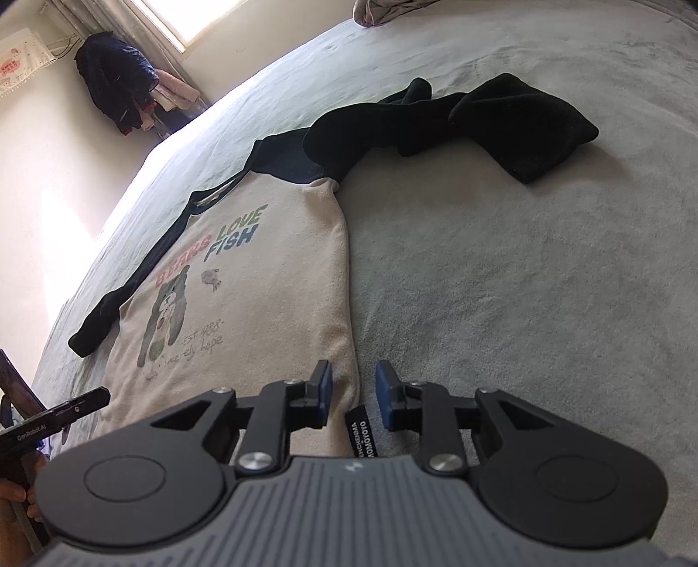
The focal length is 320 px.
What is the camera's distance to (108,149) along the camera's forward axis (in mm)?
1830

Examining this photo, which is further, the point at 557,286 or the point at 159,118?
the point at 159,118

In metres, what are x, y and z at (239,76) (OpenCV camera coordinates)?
(-0.899, -1.709, 2.083)

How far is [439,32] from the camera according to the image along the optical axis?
41.4cm

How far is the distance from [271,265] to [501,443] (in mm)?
224

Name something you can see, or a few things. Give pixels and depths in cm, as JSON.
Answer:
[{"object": "small black woven label", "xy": [361, 429], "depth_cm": 13.8}]

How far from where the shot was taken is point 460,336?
15.0 cm

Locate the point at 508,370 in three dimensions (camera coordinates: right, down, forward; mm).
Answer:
(70, 36, 129)

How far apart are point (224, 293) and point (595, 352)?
0.899ft

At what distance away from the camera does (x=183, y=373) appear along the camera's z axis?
0.247 metres

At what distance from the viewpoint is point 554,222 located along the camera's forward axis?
15.2cm

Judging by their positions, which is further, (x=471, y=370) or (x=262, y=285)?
(x=262, y=285)

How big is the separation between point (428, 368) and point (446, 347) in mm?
13

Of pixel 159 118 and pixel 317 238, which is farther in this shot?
pixel 159 118

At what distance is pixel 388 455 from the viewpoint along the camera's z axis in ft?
0.431

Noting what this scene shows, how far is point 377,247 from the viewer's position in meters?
0.212

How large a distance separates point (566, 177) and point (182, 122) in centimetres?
292.2

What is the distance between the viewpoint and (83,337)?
0.415 metres
